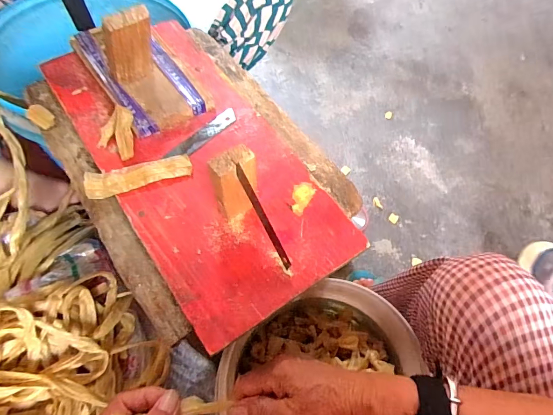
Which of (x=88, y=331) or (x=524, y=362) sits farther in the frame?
(x=88, y=331)

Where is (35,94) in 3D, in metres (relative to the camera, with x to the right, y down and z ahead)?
(-0.270, -0.127, 0.429)

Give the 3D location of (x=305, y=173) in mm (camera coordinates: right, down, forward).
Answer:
(31, -35, 371)

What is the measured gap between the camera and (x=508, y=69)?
1126 millimetres

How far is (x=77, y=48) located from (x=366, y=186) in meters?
0.67

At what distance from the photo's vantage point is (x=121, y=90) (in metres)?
0.39

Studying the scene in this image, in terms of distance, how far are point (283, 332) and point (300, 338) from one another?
0.03 m

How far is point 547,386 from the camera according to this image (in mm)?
280

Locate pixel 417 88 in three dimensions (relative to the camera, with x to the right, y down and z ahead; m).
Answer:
(0.433, -0.363, 1.077)

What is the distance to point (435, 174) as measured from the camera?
3.039 ft

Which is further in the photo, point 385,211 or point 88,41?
point 385,211

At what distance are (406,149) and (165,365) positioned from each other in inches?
30.09

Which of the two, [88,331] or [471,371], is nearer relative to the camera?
[471,371]

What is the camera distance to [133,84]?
0.40 m

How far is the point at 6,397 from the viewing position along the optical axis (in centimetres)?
56.2

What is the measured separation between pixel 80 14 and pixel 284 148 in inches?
21.68

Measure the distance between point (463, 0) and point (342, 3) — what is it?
471mm

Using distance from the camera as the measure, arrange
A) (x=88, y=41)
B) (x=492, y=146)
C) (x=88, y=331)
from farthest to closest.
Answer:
(x=492, y=146), (x=88, y=331), (x=88, y=41)

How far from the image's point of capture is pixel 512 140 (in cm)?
98.9

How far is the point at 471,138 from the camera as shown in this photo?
3.240ft

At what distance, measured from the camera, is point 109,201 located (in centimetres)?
35.2

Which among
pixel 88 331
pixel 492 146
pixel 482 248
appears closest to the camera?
pixel 88 331

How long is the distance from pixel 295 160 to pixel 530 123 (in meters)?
1.00
